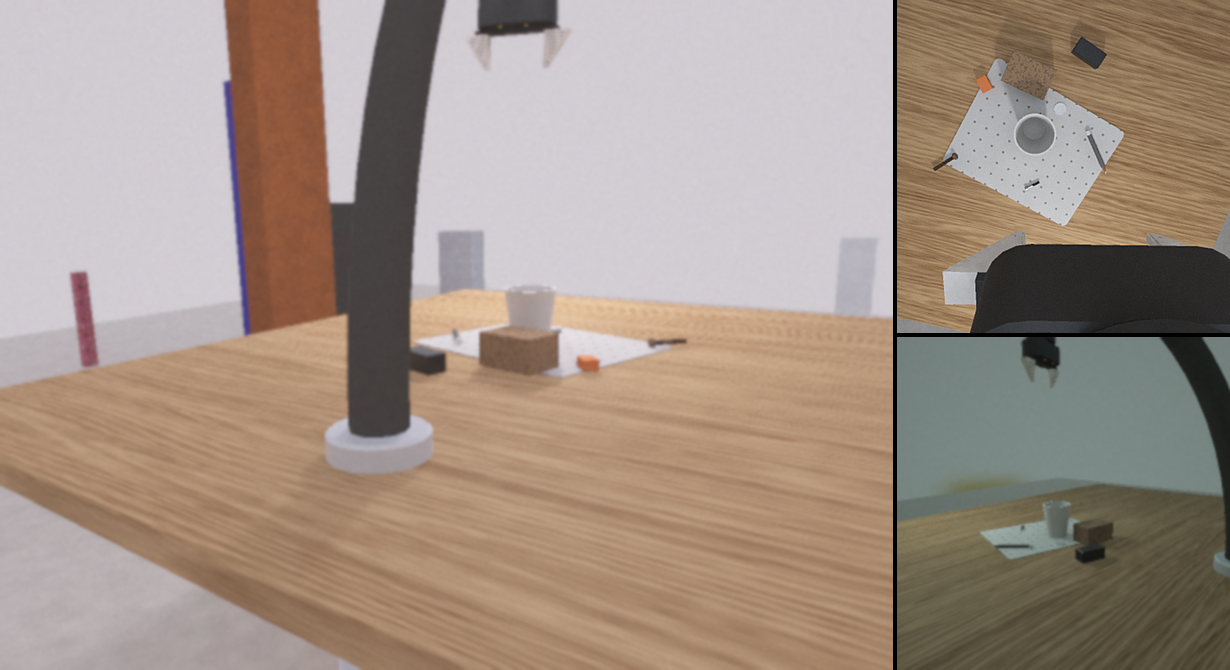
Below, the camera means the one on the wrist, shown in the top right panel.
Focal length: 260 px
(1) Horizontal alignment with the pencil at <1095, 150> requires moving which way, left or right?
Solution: right
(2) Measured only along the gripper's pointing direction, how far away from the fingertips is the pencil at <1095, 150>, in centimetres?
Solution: approx. 36.6 centimetres
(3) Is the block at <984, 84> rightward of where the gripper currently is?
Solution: no
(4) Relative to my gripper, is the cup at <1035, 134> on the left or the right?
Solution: left
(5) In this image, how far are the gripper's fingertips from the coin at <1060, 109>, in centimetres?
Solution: approx. 37.6 centimetres
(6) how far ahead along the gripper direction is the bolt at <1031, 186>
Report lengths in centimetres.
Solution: approx. 36.3 centimetres
